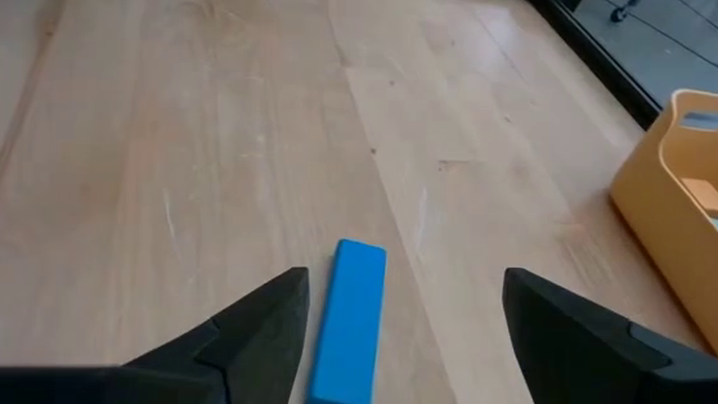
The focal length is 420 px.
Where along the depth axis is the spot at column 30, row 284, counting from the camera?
Roughly 6.5 in from the viewpoint.
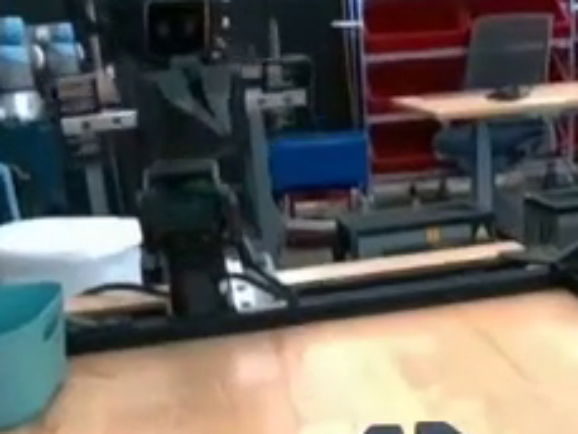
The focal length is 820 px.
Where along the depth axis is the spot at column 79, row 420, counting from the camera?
Roughly 24.8 in from the viewpoint.
